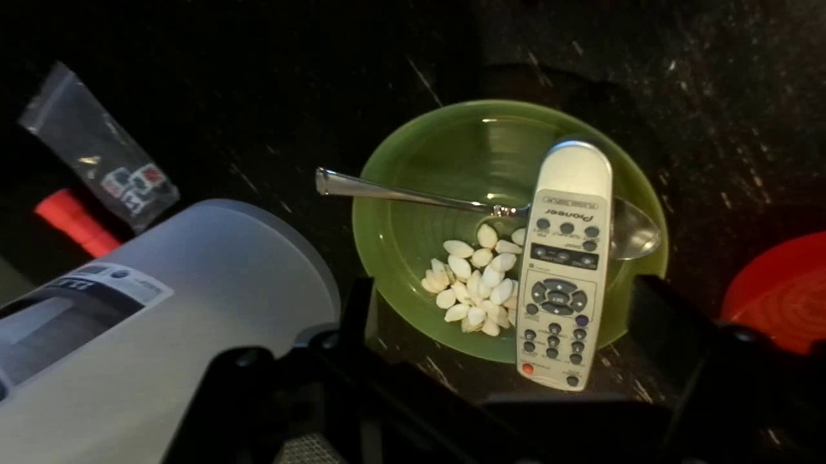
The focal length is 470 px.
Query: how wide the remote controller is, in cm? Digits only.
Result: 3.9
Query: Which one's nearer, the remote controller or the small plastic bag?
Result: remote controller
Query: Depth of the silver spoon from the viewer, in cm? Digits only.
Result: 27.8
